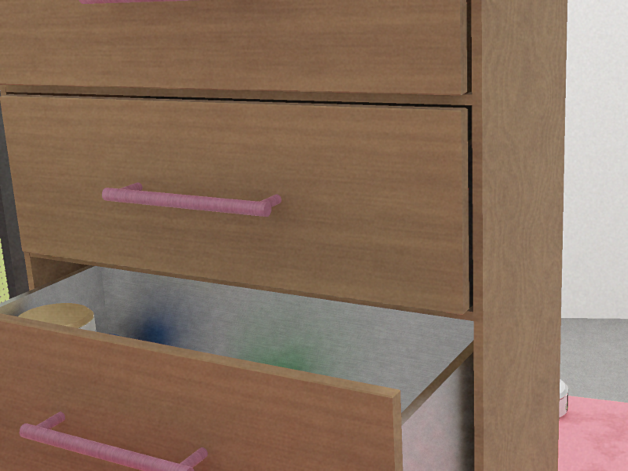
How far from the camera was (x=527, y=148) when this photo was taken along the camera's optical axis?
753mm

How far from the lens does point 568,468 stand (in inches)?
43.48

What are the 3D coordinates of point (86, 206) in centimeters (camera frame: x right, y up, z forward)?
(-20.4, 2.6, 85.2)

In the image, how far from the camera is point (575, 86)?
3506 millimetres

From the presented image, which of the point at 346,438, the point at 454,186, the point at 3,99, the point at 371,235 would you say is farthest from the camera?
the point at 3,99

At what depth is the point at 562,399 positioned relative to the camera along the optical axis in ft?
3.972

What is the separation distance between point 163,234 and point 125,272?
0.180m

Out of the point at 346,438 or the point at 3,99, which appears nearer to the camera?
the point at 346,438

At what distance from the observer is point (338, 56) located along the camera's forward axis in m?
0.685

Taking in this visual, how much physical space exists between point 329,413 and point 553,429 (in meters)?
0.366

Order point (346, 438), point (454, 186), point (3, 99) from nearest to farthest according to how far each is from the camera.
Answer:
point (346, 438) → point (454, 186) → point (3, 99)

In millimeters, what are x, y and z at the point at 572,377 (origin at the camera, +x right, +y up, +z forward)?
(884, -487, 3241)

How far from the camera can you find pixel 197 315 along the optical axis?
37.22 inches

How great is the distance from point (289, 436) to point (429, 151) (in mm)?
220

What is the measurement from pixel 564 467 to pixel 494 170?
0.549 m

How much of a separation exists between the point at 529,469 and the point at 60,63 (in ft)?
1.789

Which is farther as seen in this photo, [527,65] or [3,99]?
[3,99]

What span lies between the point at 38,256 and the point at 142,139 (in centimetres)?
19.9

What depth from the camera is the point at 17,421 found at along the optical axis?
0.789 metres

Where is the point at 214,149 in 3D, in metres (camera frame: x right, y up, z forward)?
(-0.080, 0.069, 0.764)

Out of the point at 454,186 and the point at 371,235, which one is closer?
the point at 454,186

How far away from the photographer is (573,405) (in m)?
1.254

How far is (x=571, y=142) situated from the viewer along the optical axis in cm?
356.7
